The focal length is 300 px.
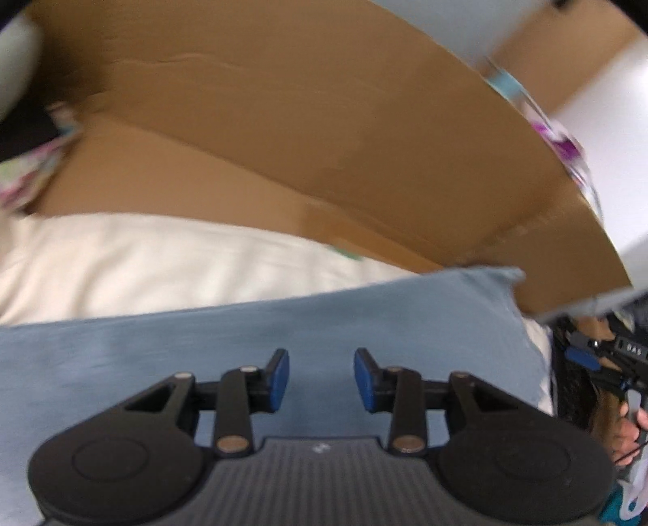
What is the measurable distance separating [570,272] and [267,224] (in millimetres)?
398

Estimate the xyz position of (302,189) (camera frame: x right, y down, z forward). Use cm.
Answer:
(-2.1, -9.6, 31.7)

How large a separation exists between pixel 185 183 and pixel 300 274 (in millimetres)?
144

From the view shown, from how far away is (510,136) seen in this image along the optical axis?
217mm

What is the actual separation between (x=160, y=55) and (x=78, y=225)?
17.2 centimetres

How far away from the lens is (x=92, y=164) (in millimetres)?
213

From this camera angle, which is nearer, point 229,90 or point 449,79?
point 449,79

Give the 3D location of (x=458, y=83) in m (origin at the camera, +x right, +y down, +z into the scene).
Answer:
(0.120, -0.171, 0.201)

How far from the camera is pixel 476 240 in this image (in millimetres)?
325

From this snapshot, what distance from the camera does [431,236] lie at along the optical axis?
33.2 cm

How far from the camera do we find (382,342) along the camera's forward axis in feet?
0.716

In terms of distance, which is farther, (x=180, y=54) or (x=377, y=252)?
(x=377, y=252)

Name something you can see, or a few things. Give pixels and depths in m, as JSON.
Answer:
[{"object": "cream garment", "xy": [162, 259], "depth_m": 0.195}, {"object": "blue denim garment", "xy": [284, 323], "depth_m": 0.200}, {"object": "cardboard box", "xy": [324, 134], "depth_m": 0.271}]

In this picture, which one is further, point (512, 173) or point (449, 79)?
point (512, 173)

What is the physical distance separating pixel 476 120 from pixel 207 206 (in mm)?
262

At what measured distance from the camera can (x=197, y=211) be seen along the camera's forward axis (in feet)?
0.806

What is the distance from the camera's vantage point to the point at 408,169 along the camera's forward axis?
27.8cm

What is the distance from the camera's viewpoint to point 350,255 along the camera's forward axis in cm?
28.6
